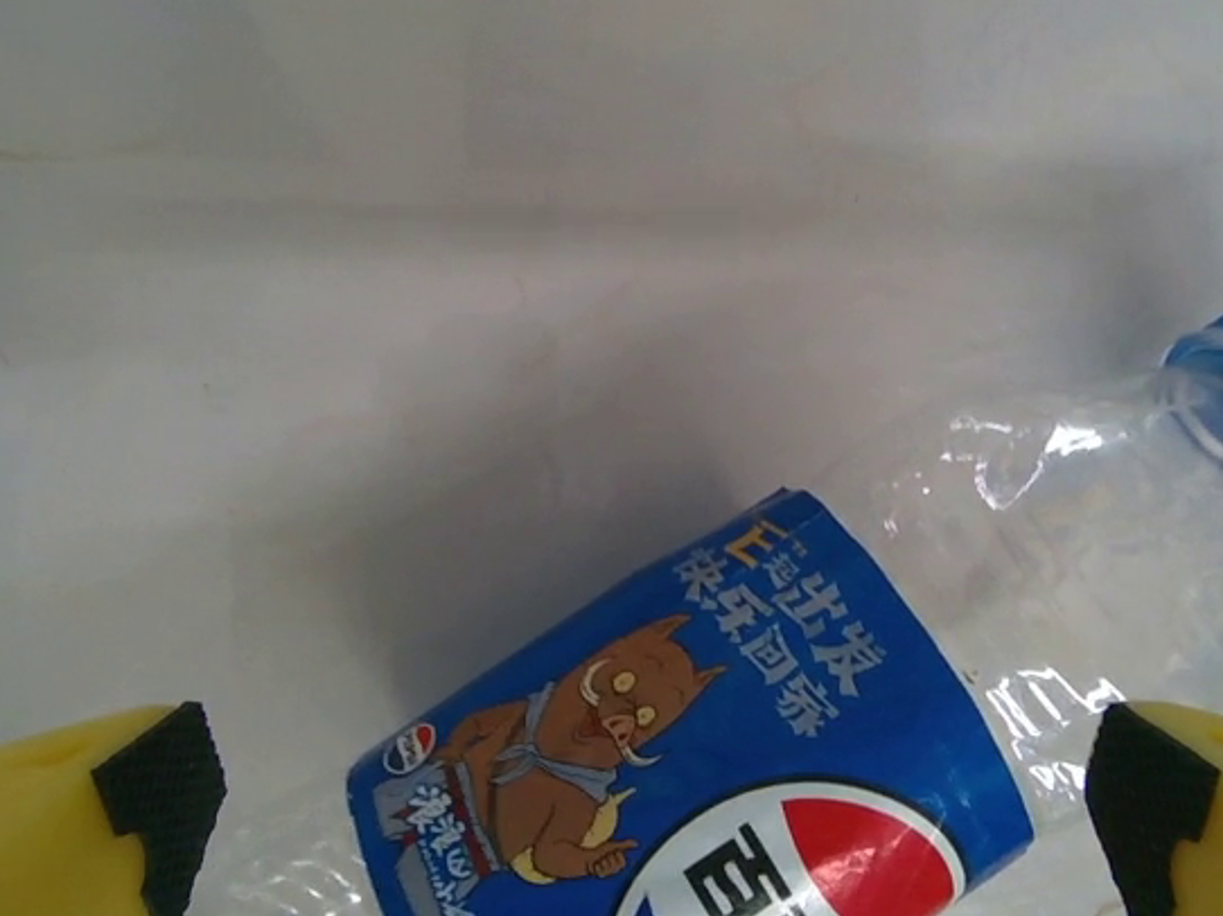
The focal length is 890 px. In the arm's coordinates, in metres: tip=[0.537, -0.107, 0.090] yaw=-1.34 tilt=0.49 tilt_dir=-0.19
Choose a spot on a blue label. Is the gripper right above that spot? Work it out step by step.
Blue label: at (738, 763)
Spot straight below the gripper: (610, 685)
Gap right in the image ≈ 0.014 m
Gap up in the image ≈ -0.009 m
Image right, in the arm's axes = (cos(yaw), sin(yaw)) = (cos(-1.34), sin(-1.34)) = (0.229, -0.973)
Image up, in the arm's axes = (-sin(yaw), cos(yaw)) = (0.973, 0.229)
Move = gap right × image right + gap up × image up = 0.014 × (0.229, -0.973) + (-0.009) × (0.973, 0.229) = (-0.006, -0.016) m
New position = tip + move = (0.537, -0.107) + (-0.006, -0.016) = (0.531, -0.123) m
Distance to move = √((-0.006)² + (-0.016)²) = 0.017 m
Lined up (within 0.02 m)? 0.017 < 0.02, so yes
